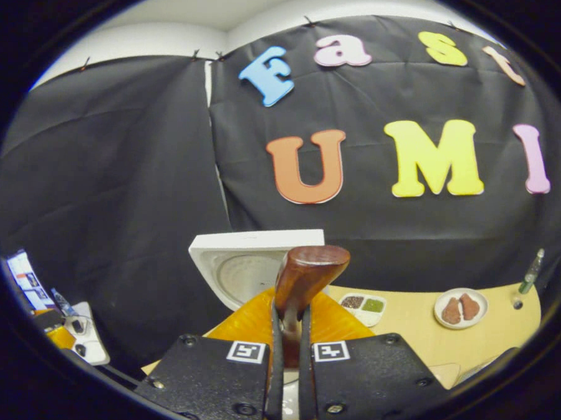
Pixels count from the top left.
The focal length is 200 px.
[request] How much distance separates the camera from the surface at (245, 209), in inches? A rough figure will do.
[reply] 35 in
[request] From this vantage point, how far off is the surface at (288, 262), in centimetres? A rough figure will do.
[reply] 8 cm
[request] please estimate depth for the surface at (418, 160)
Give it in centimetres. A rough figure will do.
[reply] 55 cm
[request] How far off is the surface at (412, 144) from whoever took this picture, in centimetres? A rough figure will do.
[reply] 55 cm
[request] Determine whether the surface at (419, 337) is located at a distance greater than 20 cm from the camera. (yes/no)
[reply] yes
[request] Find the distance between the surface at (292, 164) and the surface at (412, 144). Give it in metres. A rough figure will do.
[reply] 0.47 m
